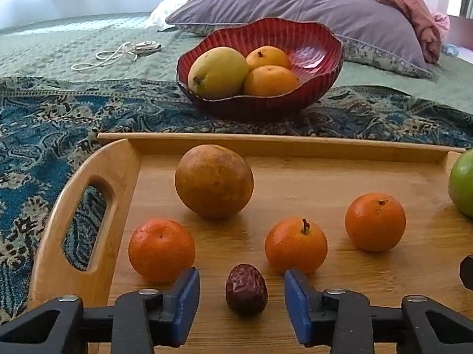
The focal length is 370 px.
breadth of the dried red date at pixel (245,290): 0.8 inches
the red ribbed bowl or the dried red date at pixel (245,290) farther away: the red ribbed bowl
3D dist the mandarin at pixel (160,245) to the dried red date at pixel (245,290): 1.9 inches
